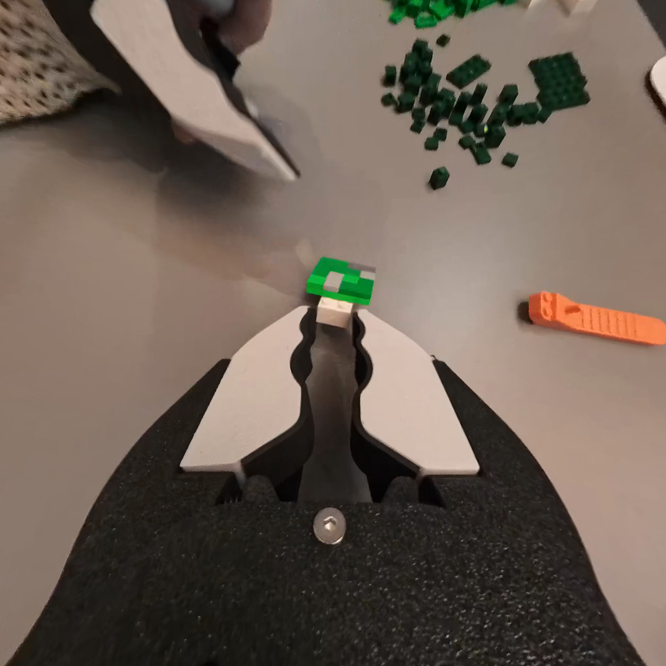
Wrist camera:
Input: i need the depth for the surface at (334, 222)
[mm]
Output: Somewhere near 176mm.
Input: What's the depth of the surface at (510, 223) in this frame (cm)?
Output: Estimated at 17.5cm.
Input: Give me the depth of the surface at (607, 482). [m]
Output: About 0.135m.
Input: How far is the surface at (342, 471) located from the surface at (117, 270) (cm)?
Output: I get 17.4cm.
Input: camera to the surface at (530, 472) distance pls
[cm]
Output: I'd say 6.2cm.
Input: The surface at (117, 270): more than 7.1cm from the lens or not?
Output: yep
